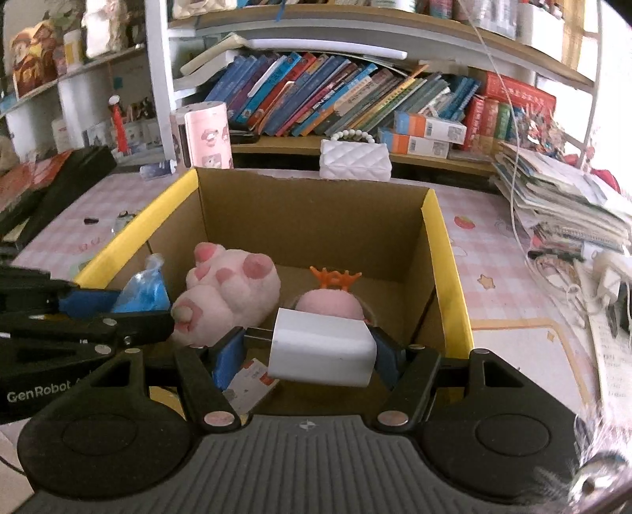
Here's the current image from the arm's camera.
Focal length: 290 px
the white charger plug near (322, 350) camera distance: 4.5 in
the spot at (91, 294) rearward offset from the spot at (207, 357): 1.7 in
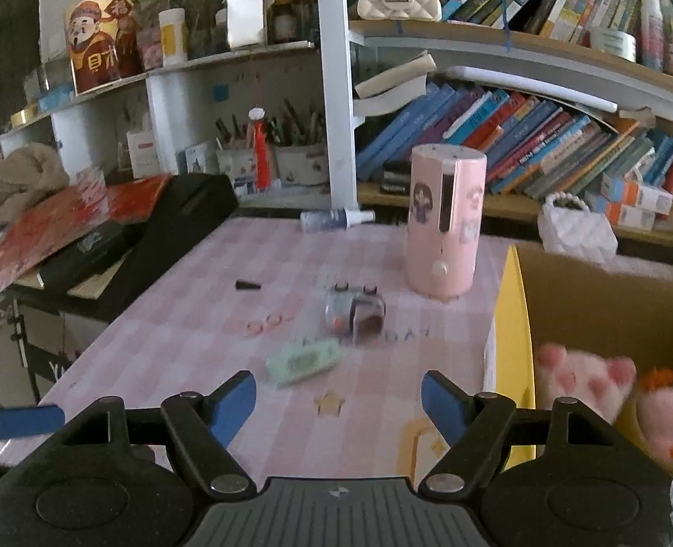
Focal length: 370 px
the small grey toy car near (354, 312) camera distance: 13.9 in
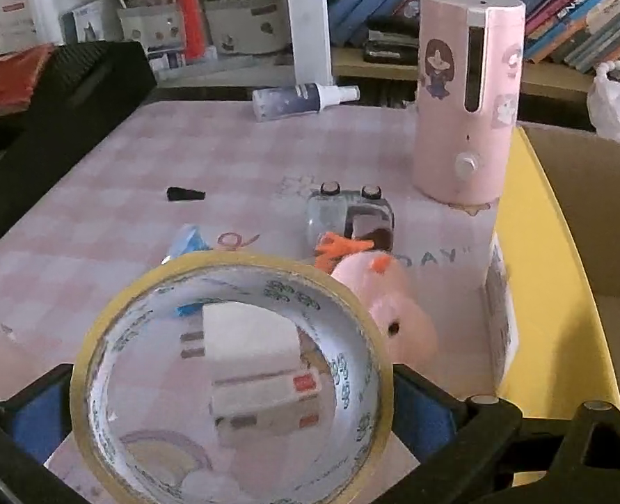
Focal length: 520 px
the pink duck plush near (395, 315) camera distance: 10.5 in
